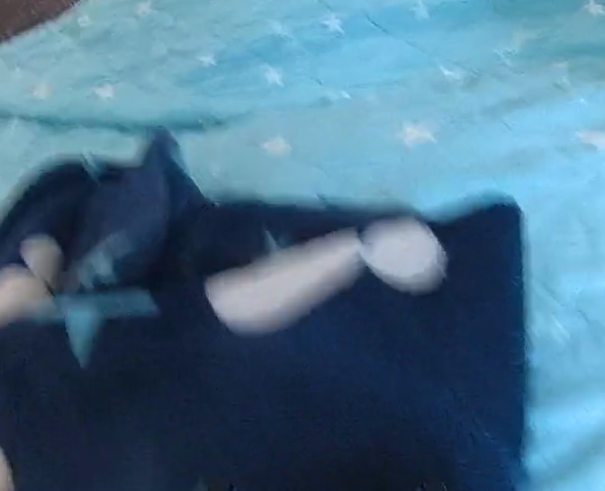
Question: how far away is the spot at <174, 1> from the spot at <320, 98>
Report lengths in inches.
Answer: I get 10.1 inches.

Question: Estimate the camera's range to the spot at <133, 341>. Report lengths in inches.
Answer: About 7.8 inches.

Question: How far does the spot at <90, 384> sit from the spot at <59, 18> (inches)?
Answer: ~27.5 inches

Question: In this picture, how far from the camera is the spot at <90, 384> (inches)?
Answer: 7.3 inches.

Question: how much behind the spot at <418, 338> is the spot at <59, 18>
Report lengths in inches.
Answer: Estimated 20.4 inches.

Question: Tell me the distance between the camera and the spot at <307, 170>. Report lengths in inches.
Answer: It's 13.1 inches away.

